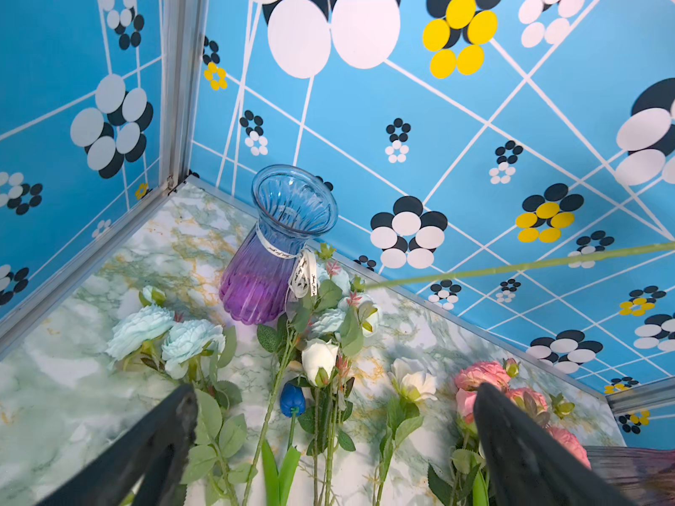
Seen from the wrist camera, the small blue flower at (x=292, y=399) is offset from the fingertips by 4.9 cm to the left.
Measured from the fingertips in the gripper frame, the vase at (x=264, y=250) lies 7.9 cm to the left, 7.8 cm down and 23.5 cm forward.
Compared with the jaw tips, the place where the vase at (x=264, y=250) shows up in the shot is higher.
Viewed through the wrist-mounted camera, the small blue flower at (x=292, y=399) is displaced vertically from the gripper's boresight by 26.1 cm down.
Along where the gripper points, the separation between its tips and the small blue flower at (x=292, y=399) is 18.2 cm.
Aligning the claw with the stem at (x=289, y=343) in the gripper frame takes 5.7 cm to the left and 22.1 cm down.
